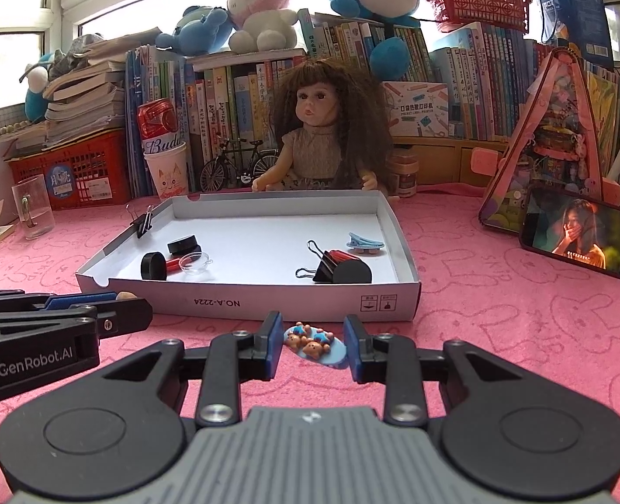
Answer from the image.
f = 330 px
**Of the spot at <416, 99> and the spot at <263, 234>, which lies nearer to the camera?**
the spot at <263, 234>

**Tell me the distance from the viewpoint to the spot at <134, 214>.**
0.508 m

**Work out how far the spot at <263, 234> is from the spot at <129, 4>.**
0.809 m

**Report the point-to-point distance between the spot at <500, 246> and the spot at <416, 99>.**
0.298 m

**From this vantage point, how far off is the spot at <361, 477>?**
0.041 m

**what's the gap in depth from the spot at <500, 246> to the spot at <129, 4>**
0.246 m

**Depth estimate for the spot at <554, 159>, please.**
0.311 m

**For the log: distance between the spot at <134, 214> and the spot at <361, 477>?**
0.571 m

